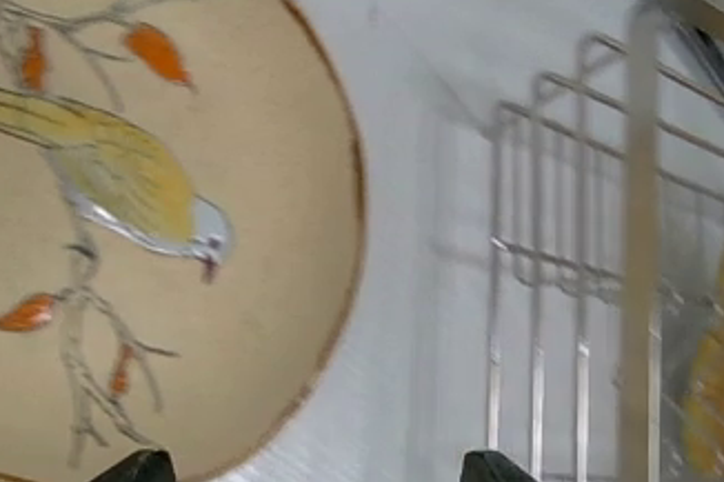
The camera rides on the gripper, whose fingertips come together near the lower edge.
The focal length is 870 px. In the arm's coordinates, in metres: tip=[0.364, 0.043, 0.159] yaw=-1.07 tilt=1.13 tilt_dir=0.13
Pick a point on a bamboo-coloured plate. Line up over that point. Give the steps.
Bamboo-coloured plate: at (38, 147)
Going straight down, the gripper lands at: (49, 468)
Error right in the picture: about -0.005 m
Error up in the picture: about 0.099 m
Picture right, in the arm's axes = (cos(yaw), sin(yaw)) = (cos(-1.07), sin(-1.07)) = (0.480, -0.877)
Picture up, in the arm's axes = (-sin(yaw), cos(yaw)) = (0.877, 0.480)
Move = error right * picture right + error up * picture up = -0.005 * (0.480, -0.877) + 0.099 * (0.877, 0.480) = (0.084, 0.052) m
New position = tip + move = (0.364, 0.043) + (0.084, 0.052) = (0.448, 0.095) m
Distance to move = sqrt(0.084^2 + 0.052^2) = 0.099 m
Lined up before the move (within 0.02 m)? 0.099 >= 0.02, so no
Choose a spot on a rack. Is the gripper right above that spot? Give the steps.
Rack: at (571, 178)
Going straight down, the gripper lands at: (49, 468)
Error right in the picture: about 0.273 m
Error up in the picture: about 0.148 m
Picture right, in the arm's axes = (cos(yaw), sin(yaw)) = (cos(-1.07), sin(-1.07)) = (0.480, -0.877)
Picture up, in the arm's axes = (-sin(yaw), cos(yaw)) = (0.877, 0.480)
Move = error right * picture right + error up * picture up = 0.273 * (0.480, -0.877) + 0.148 * (0.877, 0.480) = (0.261, -0.168) m
New position = tip + move = (0.364, 0.043) + (0.261, -0.168) = (0.625, -0.125) m
Distance to move = sqrt(0.261^2 + (-0.168)^2) = 0.310 m
Lined up (within 0.02 m)? 0.310 >= 0.02, so no
